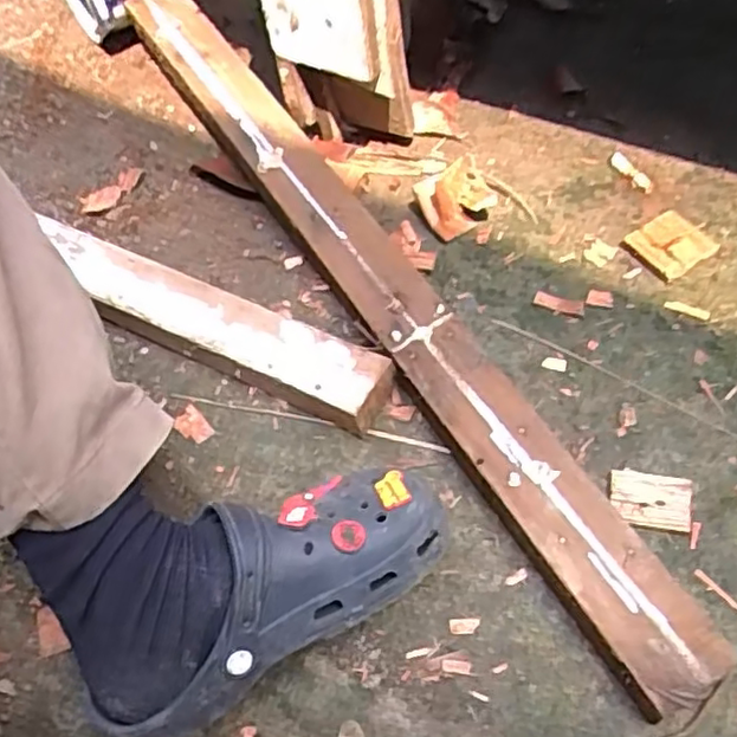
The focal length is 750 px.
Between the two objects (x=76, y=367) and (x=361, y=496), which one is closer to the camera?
(x=76, y=367)

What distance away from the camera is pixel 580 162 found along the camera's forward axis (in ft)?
2.459

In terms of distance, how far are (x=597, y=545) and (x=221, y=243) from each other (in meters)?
0.471

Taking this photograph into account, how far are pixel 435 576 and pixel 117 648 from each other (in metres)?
0.220

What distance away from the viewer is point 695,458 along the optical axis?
565 mm

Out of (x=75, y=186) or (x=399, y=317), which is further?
(x=75, y=186)

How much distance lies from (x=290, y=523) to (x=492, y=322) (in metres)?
0.279

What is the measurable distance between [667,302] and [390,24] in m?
0.334

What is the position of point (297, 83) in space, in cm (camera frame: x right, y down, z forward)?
(-6.6, -26.7, 74.1)

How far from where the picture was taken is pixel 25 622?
1.777 feet

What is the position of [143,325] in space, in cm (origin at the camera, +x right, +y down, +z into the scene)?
(-19.5, -3.5, 66.7)

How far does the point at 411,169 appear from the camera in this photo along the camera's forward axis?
768 millimetres

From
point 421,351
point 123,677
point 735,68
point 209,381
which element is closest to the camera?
point 123,677

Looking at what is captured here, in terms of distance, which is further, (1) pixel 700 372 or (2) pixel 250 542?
(1) pixel 700 372

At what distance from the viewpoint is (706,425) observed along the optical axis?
581 millimetres

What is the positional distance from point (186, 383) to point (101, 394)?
20.6 centimetres

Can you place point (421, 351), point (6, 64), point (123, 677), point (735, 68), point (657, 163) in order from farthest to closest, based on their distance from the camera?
1. point (6, 64)
2. point (735, 68)
3. point (657, 163)
4. point (421, 351)
5. point (123, 677)

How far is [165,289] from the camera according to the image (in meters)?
0.666

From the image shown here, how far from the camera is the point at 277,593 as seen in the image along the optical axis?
45.9cm

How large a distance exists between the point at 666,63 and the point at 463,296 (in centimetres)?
38.0

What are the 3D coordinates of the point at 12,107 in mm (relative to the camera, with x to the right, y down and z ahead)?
(-406, -296, 905)

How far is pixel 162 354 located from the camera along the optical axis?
2.219ft

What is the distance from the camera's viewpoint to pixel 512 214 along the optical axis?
2.367 ft
